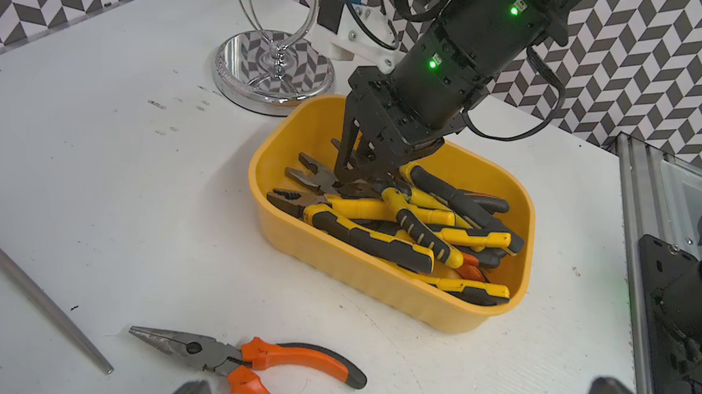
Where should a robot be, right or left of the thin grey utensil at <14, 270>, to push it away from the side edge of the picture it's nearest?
Left

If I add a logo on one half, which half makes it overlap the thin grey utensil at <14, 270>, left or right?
Left

